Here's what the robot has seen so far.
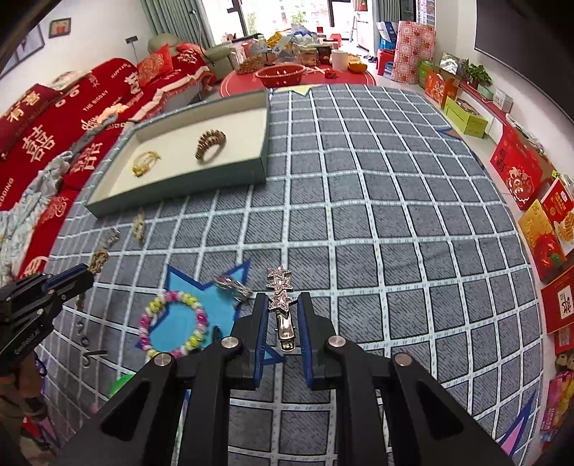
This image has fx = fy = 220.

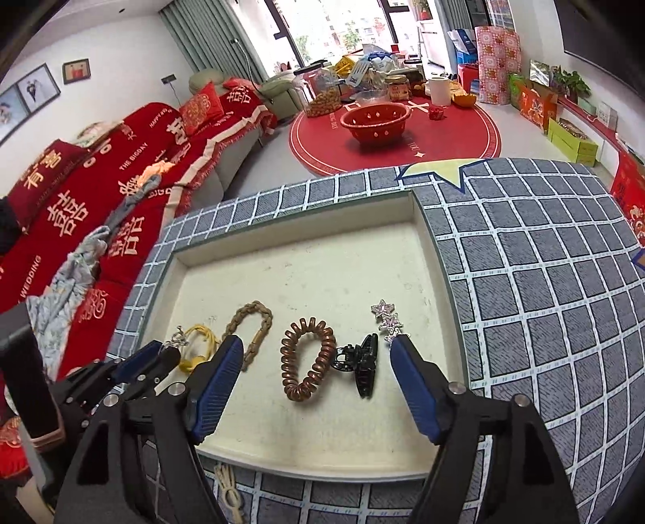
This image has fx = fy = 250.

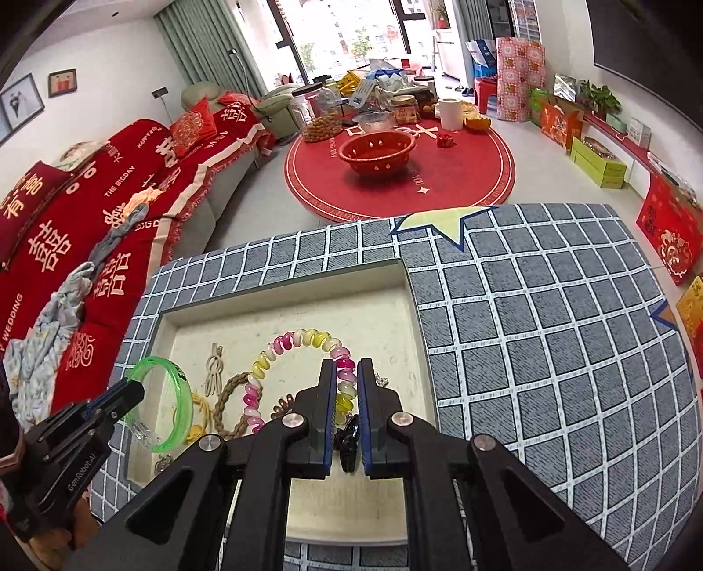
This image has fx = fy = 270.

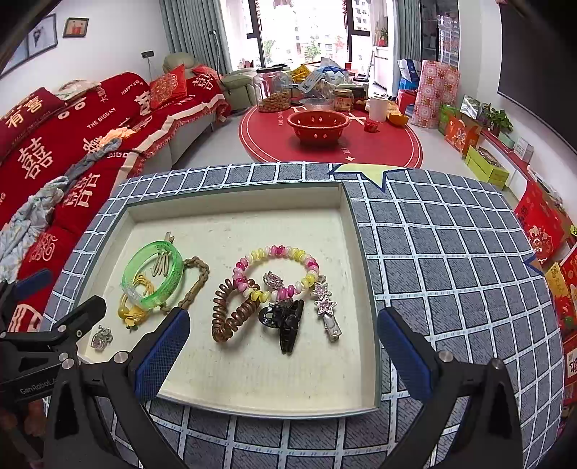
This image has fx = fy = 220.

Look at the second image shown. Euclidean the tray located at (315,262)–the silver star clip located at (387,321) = 90 mm
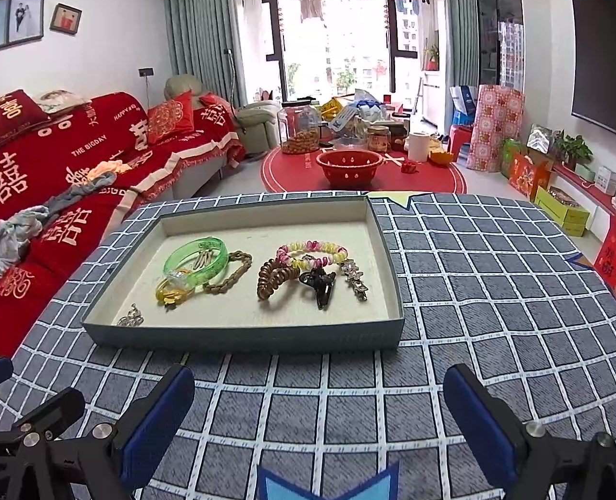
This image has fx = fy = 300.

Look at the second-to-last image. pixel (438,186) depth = 266 mm
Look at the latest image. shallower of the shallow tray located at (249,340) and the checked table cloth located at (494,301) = The shallow tray
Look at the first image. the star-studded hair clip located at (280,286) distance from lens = 137 mm
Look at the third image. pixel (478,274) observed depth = 235 mm
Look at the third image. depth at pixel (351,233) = 315 mm
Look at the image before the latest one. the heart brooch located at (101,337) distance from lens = 162 mm
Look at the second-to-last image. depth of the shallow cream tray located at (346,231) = 218 mm
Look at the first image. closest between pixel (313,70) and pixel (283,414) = Pixel (283,414)
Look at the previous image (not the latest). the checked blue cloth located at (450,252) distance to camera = 195 mm
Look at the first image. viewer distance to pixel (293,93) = 364 mm
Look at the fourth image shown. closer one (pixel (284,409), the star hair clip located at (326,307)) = Pixel (284,409)
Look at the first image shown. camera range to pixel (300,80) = 615 mm
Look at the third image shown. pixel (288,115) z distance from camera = 1851 mm
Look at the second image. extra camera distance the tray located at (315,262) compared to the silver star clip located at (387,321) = 57 mm
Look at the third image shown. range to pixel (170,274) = 386 mm
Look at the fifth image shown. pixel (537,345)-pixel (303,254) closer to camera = Pixel (537,345)
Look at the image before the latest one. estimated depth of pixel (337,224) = 234 mm
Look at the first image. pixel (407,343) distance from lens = 133 mm
